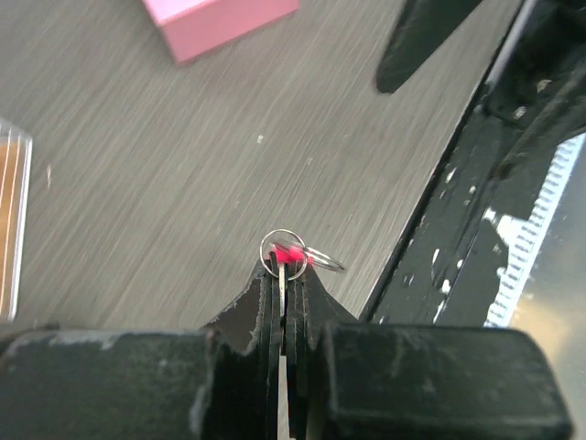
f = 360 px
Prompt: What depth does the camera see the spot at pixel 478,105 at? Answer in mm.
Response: Approx. 420 millimeters

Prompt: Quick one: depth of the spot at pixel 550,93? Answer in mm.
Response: Approx. 413 millimeters

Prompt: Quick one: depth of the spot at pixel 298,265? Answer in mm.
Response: Approx. 131 millimeters

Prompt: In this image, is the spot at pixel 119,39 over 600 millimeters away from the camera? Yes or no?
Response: No

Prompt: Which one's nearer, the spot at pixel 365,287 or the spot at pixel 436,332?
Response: The spot at pixel 436,332

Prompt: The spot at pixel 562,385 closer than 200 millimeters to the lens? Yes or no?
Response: No

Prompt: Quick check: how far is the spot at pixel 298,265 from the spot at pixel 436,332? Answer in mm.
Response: Approx. 97 millimeters

